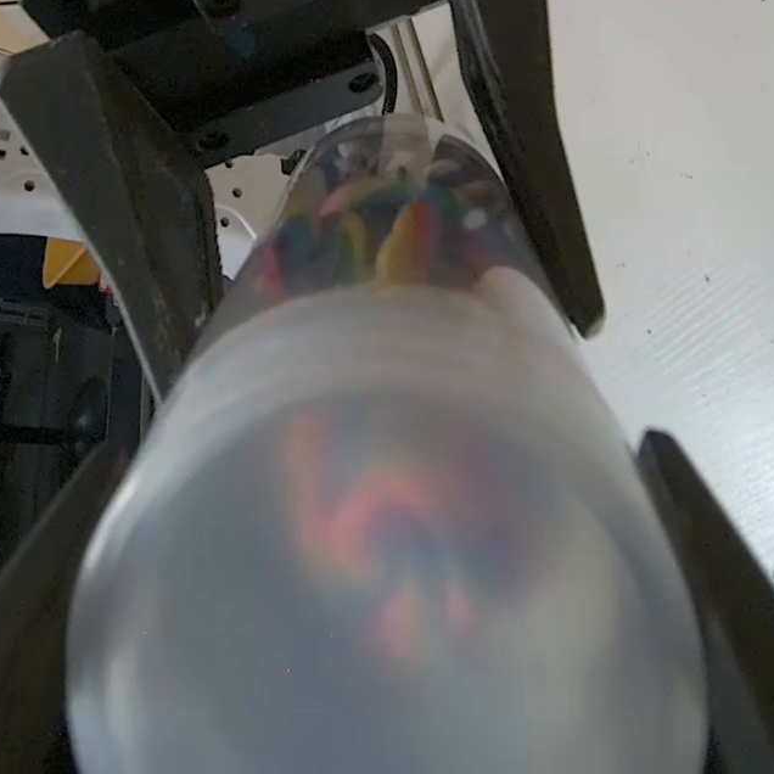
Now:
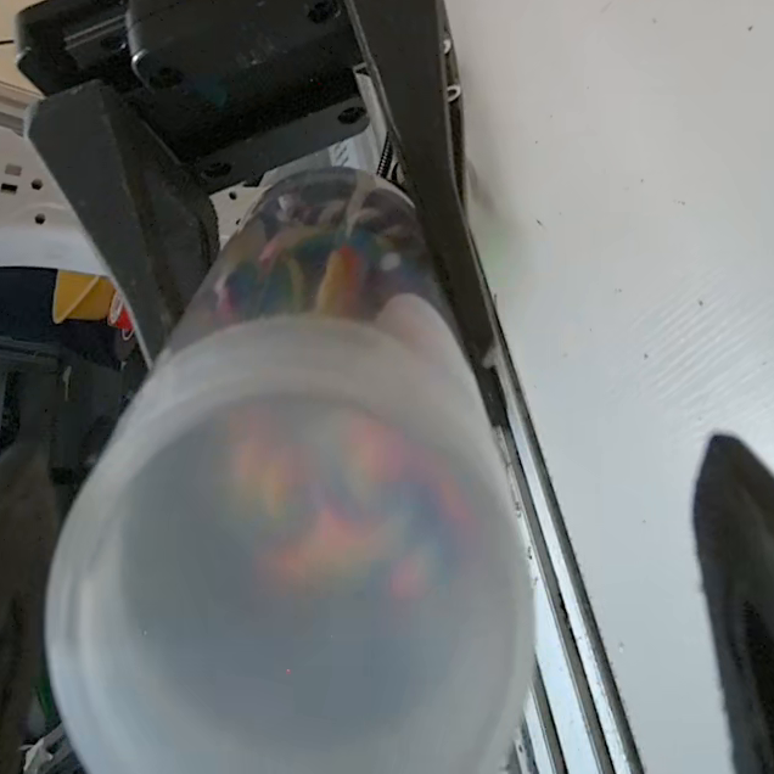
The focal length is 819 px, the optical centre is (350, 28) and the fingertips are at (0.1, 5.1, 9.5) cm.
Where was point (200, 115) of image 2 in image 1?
[207, 73]
